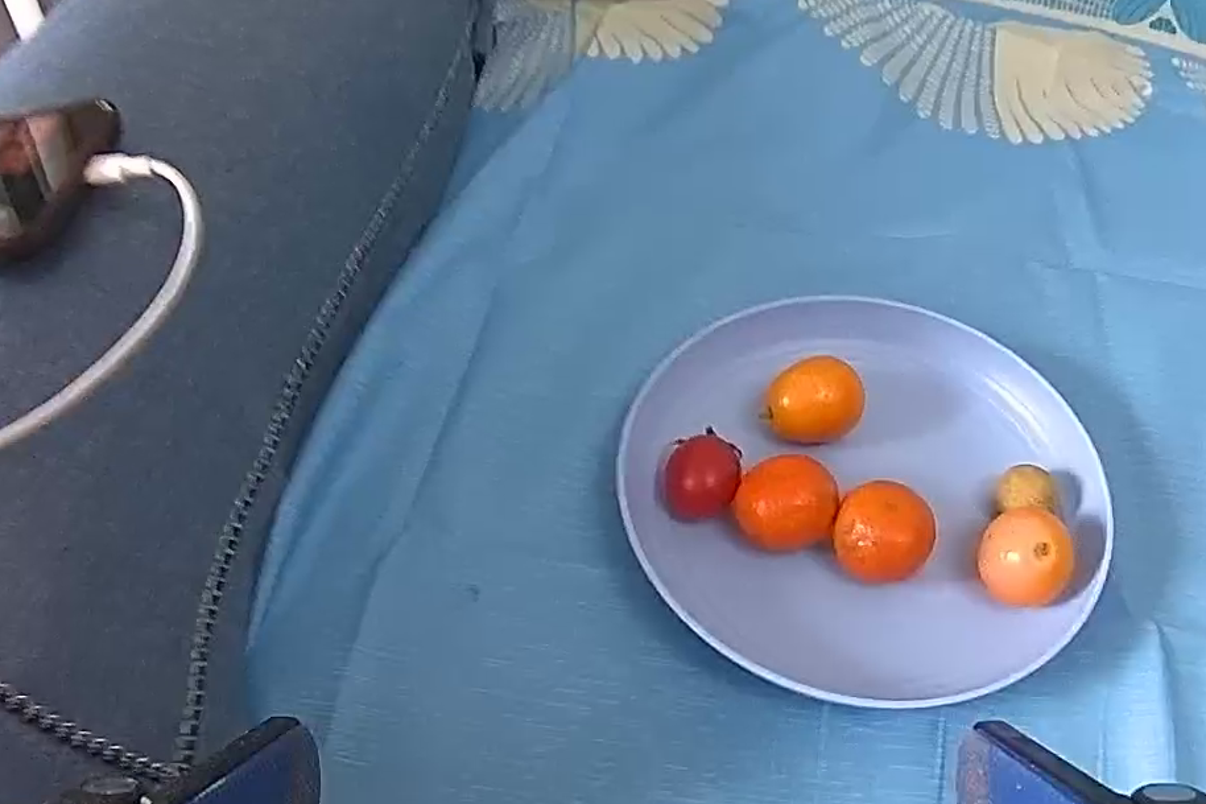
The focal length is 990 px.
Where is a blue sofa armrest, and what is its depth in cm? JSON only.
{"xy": [298, 50], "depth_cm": 38.6}
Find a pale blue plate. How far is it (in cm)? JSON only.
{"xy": [921, 666], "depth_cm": 34.1}
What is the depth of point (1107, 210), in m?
0.499
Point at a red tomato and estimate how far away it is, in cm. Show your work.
Location: (699, 475)
Opposite edges: (700, 435), (700, 520)
Size in the image = 520 - 435 = 85 px
Actual size ≈ 3.3 cm
Depth = focal length × actual size / size in the image = 990 × 3.3 / 85 = 38.4 cm
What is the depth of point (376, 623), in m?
0.359
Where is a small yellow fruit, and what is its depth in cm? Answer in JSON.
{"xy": [1025, 486], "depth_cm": 36.8}
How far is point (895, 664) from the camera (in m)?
0.343
